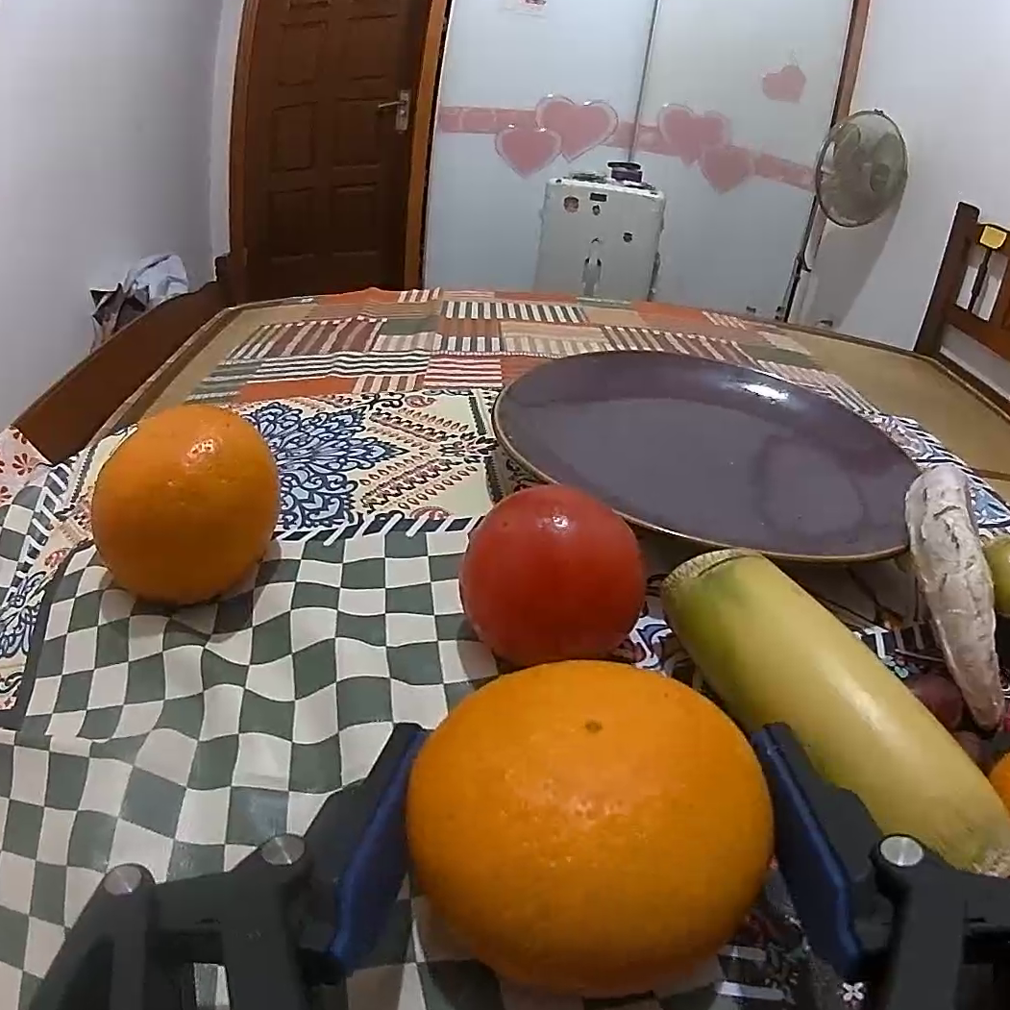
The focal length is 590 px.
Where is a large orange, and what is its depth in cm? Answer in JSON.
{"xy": [587, 822], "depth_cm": 7.5}
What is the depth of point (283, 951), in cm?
5.1
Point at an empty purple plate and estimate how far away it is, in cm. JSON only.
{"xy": [703, 454], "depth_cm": 25.8}
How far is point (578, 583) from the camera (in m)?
0.14
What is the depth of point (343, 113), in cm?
172.2
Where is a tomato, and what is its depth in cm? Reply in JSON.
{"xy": [552, 574], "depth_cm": 13.7}
